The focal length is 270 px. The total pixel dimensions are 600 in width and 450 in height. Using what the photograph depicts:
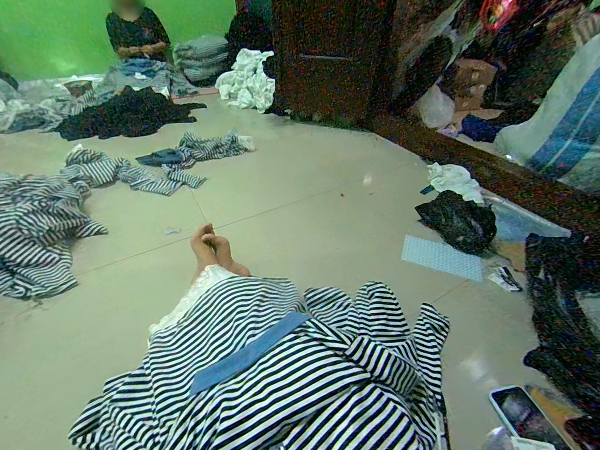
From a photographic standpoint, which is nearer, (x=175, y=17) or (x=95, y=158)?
(x=95, y=158)

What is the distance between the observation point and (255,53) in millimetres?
1790

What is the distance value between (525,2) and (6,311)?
4.565 ft

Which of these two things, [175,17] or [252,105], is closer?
[252,105]

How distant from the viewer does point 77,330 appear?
68.2 cm

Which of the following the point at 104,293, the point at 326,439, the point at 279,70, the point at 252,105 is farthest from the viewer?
the point at 252,105

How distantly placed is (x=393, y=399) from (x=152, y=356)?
1.549ft

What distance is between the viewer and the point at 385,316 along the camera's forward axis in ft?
2.202

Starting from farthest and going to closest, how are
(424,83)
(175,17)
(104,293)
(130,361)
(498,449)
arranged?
(175,17), (424,83), (104,293), (130,361), (498,449)

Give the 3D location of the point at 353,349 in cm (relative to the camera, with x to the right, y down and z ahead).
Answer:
(9.3, 21.6, 46.6)

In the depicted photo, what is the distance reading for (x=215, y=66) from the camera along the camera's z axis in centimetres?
221.3

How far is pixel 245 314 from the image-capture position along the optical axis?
550mm

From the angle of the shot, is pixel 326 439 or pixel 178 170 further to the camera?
pixel 178 170

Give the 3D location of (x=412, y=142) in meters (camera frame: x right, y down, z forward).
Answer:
(0.592, -0.438, 1.427)

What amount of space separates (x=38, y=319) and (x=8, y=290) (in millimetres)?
167

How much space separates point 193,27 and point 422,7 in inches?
78.94

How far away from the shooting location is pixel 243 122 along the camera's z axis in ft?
6.104

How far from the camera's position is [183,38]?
7.346 feet

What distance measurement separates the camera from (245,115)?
75.20 inches

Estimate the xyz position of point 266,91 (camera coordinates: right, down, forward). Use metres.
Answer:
(-0.224, -0.883, 1.788)

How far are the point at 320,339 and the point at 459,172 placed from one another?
3.269 ft

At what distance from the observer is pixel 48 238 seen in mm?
840

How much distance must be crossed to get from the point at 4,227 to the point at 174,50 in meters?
2.063
